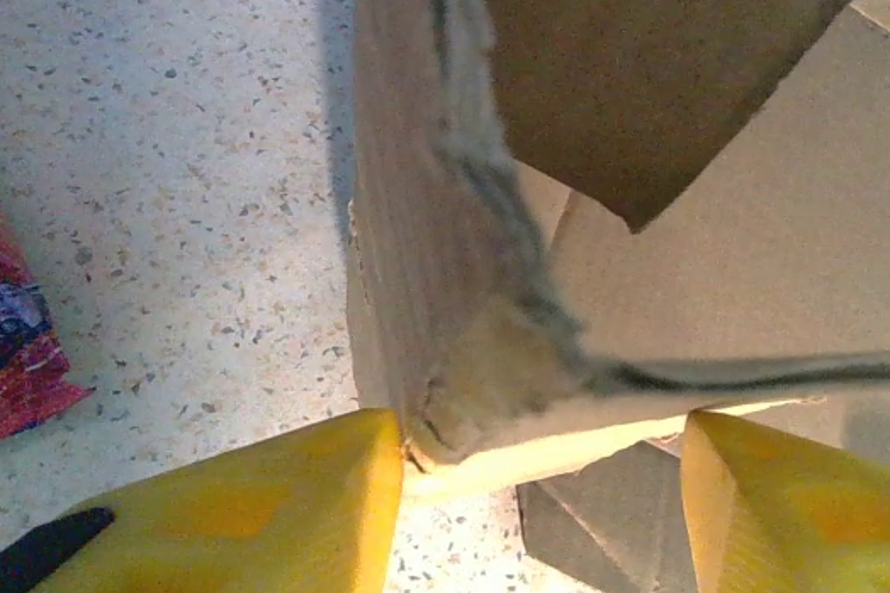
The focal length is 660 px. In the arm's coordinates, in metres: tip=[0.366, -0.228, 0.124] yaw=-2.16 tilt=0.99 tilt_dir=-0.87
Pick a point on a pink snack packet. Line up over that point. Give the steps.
Pink snack packet: pixel (14, 352)
Going straight down, the gripper lands at: (391, 489)
Gap right in the image ≈ -0.090 m
Gap up in the image ≈ 0.024 m
Image right, in the arm's axes = (cos(yaw), sin(yaw)) = (cos(-2.16), sin(-2.16)) = (-0.556, -0.831)
Image up, in the arm's axes = (-sin(yaw), cos(yaw)) = (0.831, -0.556)
Move = gap right × image right + gap up × image up = -0.090 × (-0.556, -0.831) + 0.024 × (0.831, -0.556) = (0.070, 0.061) m
New position = tip + move = (0.366, -0.228) + (0.070, 0.061) = (0.436, -0.167) m
Length of the move = √(0.070² + 0.061²) = 0.093 m
Already lined up (within 0.02 m)? 0.093 ≥ 0.02, so no
